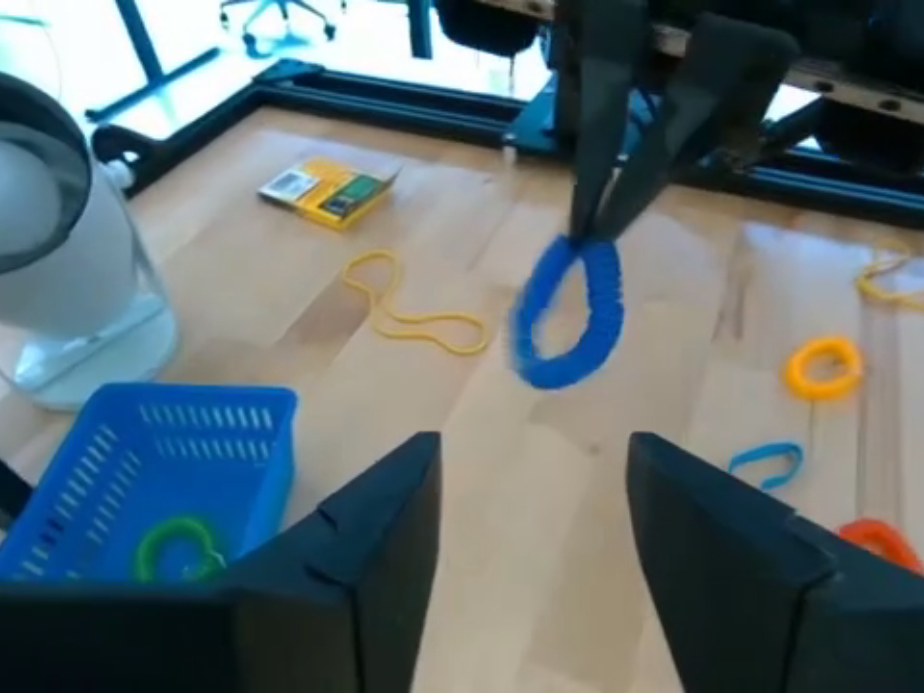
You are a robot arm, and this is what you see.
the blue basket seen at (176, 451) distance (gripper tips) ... 31.9 cm
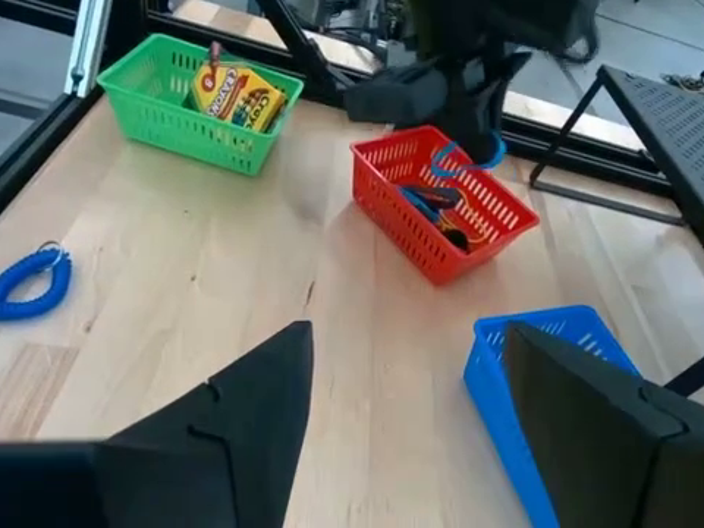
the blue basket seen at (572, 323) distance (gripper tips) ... 29.9 cm
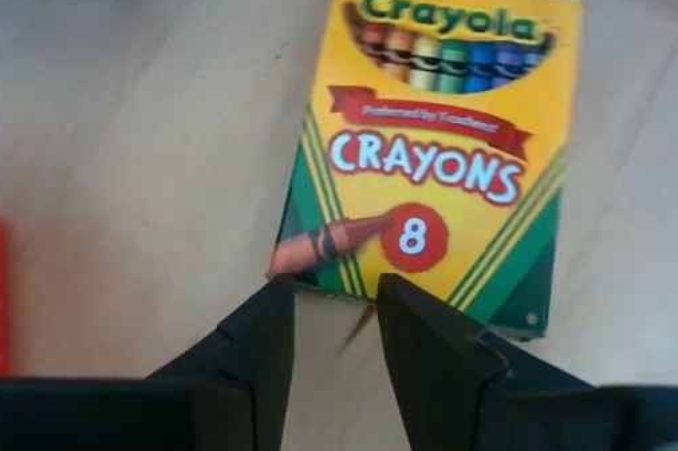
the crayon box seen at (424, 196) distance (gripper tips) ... 3.4 cm
